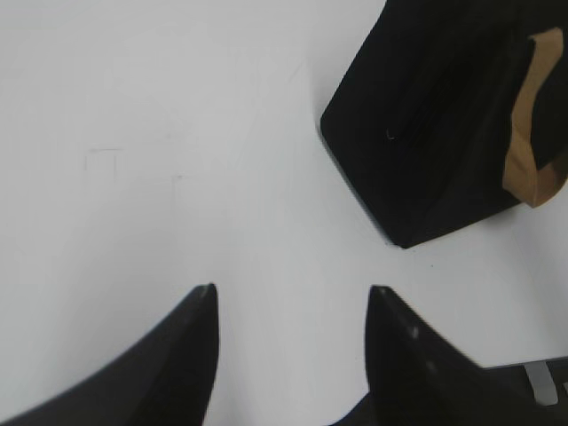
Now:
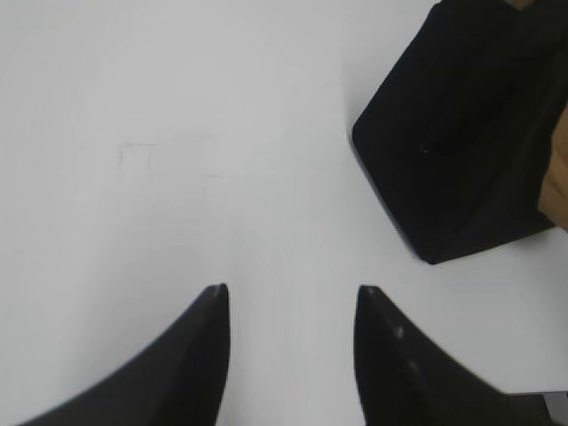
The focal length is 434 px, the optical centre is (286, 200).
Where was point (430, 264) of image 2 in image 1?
[403, 248]
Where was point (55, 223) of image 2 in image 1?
[21, 234]
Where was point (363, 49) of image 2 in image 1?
[326, 40]
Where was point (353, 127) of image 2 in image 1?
[321, 118]
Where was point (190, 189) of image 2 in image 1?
[160, 191]
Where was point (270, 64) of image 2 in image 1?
[233, 59]
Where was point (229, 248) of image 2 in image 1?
[204, 247]
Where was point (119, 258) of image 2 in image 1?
[91, 266]
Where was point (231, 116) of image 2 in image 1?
[197, 114]
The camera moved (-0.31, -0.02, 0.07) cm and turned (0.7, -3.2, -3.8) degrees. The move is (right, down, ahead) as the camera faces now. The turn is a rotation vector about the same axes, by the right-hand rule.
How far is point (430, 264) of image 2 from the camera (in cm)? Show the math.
In image 1: (403, 248)
Lens distortion: small
Corrected for the turn = (403, 248) rotated by (-0.7, 3.2, 3.8) degrees = (426, 263)
Parallax in x = 426 − 430 = -4 px, too small to triangulate
Depth by eye ≈ 37.4 cm
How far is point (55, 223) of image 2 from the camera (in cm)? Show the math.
In image 1: (21, 234)
Lens distortion: small
Corrected for the turn = (21, 234) rotated by (-0.7, 3.2, 3.8) degrees = (51, 222)
Parallax in x = 51 − 55 = -4 px, too small to triangulate
Depth by eye ≈ 35.9 cm
